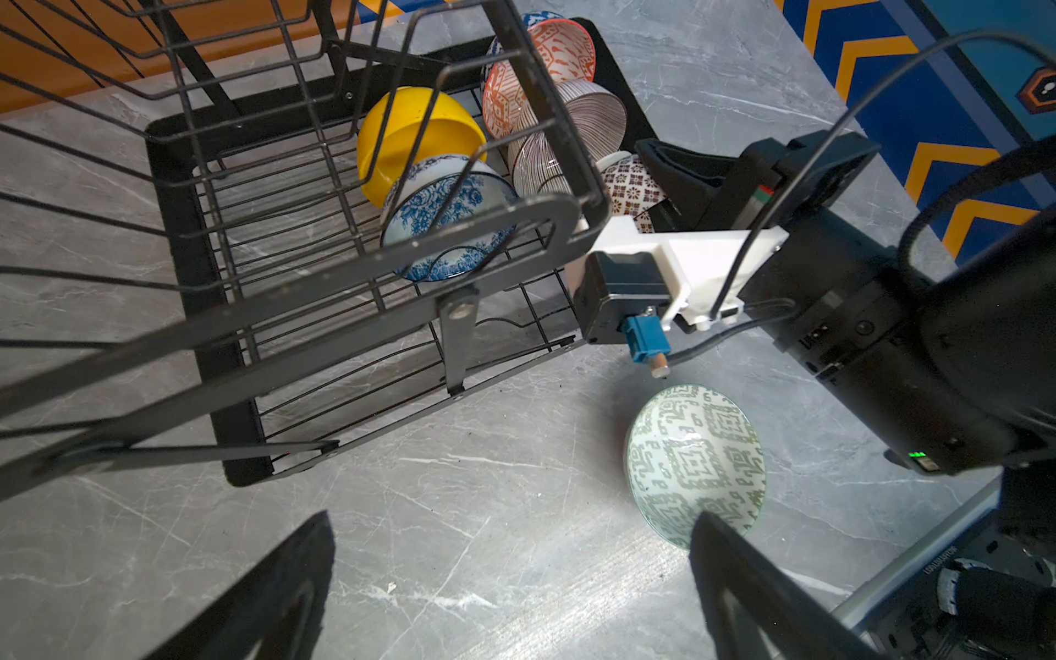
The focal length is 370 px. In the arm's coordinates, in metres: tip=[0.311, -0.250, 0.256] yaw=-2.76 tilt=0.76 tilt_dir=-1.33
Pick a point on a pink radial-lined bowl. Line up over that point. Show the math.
Pink radial-lined bowl: at (600, 119)
Going straight down, the gripper lands at: (477, 469)
Error right in the image ≈ 0.104 m
Error up in the image ≈ 0.286 m
Image right, in the arm's axes = (cos(yaw), sin(yaw)) = (cos(-2.76), sin(-2.76)) = (-0.928, -0.372)
Image up, in the arm's axes = (-sin(yaw), cos(yaw)) = (0.372, -0.928)
Move = error right · image right + error up · image up = 0.104 · (-0.928, -0.372) + 0.286 · (0.372, -0.928) = (0.010, -0.304) m
Target = tip + move = (0.311, -0.250) + (0.010, -0.304) = (0.321, -0.554) m
Length of the move = √(0.010² + (-0.304)²) = 0.304 m
Already lined up (within 0.02 m)? 0.304 ≥ 0.02, so no
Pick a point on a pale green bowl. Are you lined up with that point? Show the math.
Pale green bowl: at (694, 457)
Going straight down, the gripper lands at: (477, 469)
Error right in the image ≈ 0.201 m
Error up in the image ≈ 0.007 m
Image right, in the arm's axes = (cos(yaw), sin(yaw)) = (cos(-2.76), sin(-2.76)) = (-0.928, -0.372)
Image up, in the arm's axes = (-sin(yaw), cos(yaw)) = (0.372, -0.928)
Move = error right · image right + error up · image up = 0.201 · (-0.928, -0.372) + 0.007 · (0.372, -0.928) = (-0.184, -0.081) m
Target = tip + move = (0.311, -0.250) + (-0.184, -0.081) = (0.127, -0.331) m
Length of the move = √((-0.184)² + (-0.081)²) = 0.201 m
Lined up (within 0.02 m)? 0.201 ≥ 0.02, so no
